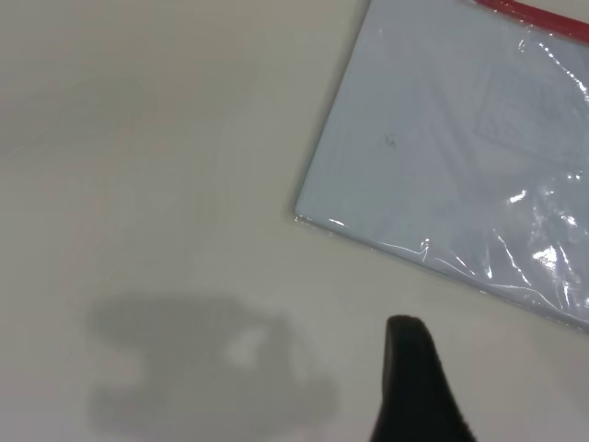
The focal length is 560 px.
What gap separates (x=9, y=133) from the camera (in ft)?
1.311

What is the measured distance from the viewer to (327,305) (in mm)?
411

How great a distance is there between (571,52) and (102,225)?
1.292 ft

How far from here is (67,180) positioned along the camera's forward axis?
1.310 feet

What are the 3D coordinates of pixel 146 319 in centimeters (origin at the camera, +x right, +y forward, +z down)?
(-10.6, 39.0, 6.4)

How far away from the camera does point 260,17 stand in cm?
44.4

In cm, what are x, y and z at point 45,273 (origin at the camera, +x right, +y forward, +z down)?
(-17.3, 38.6, 3.1)

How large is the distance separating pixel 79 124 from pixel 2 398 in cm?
19.2

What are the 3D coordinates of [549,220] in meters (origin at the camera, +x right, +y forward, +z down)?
(0.190, 0.435, -0.006)

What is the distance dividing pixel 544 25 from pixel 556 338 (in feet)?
0.824

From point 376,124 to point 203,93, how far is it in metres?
0.134

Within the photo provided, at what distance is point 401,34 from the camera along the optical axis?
45.2 centimetres

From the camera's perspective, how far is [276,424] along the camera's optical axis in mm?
390

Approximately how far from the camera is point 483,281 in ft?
1.397

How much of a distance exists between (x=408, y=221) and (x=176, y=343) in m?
0.191

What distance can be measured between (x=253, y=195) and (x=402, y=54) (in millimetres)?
165

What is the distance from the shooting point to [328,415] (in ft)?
1.302

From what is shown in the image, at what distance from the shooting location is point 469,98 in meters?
0.450
